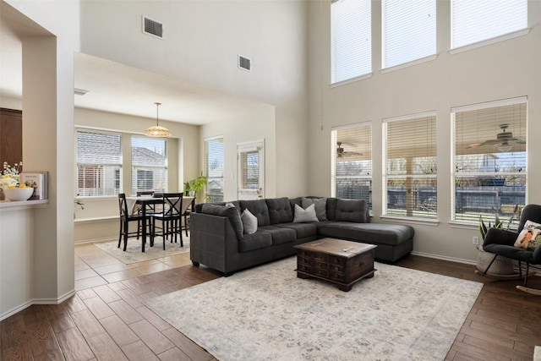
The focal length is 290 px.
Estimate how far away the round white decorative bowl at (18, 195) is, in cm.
283.0
